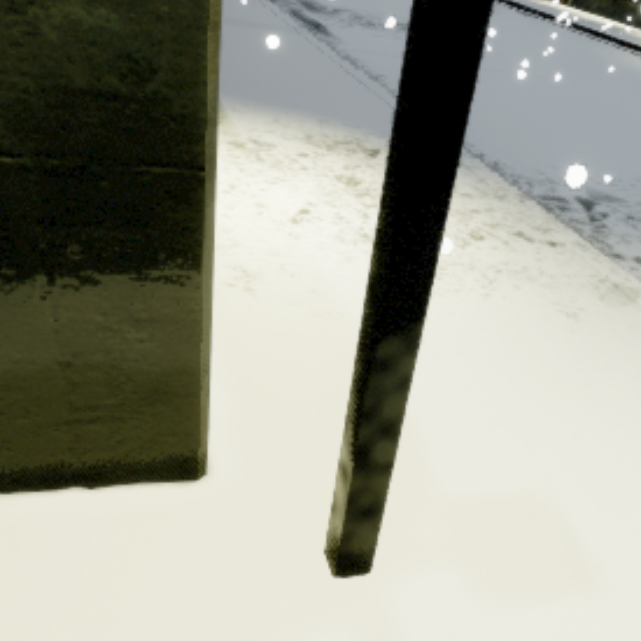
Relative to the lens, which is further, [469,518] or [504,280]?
[504,280]

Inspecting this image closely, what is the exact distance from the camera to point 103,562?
319 centimetres

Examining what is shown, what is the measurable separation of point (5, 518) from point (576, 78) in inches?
840

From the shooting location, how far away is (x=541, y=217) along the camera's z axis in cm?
852

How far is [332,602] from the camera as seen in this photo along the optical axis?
310 cm

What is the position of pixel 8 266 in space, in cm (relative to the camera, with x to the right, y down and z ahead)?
(-118, -17, 308)

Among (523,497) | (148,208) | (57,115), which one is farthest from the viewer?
(523,497)

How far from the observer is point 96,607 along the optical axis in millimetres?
2965

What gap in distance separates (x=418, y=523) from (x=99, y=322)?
177 centimetres

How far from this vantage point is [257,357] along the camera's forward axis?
4968 millimetres

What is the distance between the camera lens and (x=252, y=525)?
349 cm

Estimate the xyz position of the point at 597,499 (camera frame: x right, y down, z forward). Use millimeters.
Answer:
(1573, 1015, 3979)

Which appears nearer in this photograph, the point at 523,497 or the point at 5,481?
the point at 5,481

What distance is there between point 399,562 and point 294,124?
8232 millimetres

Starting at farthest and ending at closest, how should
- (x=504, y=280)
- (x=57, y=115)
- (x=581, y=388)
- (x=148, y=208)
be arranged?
(x=504, y=280) > (x=581, y=388) > (x=148, y=208) > (x=57, y=115)

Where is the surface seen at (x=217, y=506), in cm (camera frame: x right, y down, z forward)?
(-49, 92, 358)

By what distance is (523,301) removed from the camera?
6.38 m

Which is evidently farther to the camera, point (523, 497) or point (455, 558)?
point (523, 497)

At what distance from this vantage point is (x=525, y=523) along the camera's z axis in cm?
371

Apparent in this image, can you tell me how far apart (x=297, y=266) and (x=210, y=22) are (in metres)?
3.56

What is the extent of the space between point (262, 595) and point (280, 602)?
0.29 feet

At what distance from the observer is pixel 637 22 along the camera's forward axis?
40299 millimetres

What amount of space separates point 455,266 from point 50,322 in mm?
4394
